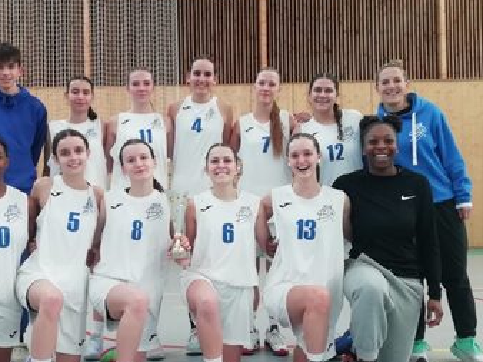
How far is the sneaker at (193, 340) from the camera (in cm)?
405.5
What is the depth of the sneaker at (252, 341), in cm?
400.0
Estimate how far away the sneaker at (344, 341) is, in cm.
379.1
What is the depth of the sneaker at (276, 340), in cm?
402.7
